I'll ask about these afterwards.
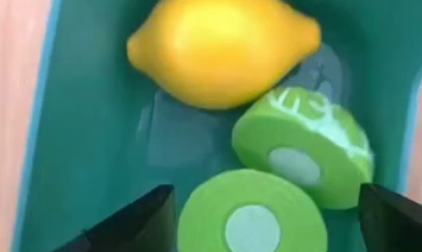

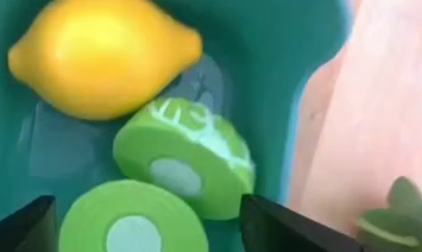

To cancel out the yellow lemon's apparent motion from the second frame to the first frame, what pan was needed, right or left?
right
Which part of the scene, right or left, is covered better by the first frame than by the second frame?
left
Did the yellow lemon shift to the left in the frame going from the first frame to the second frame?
yes
